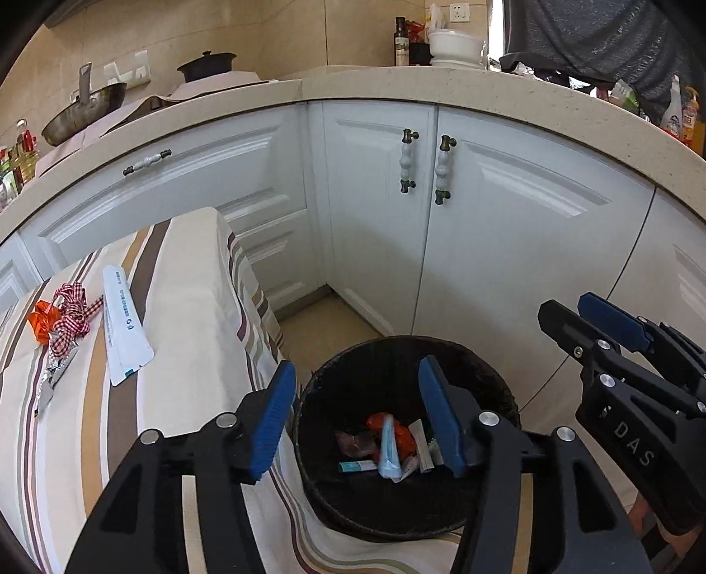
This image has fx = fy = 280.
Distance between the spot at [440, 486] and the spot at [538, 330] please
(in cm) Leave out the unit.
29.0
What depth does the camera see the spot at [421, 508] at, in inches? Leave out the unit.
10.2
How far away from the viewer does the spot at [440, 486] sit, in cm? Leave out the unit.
28.8
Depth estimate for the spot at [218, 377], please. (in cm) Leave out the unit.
14.5
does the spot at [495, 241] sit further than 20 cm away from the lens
yes
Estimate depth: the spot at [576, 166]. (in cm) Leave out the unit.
23.4
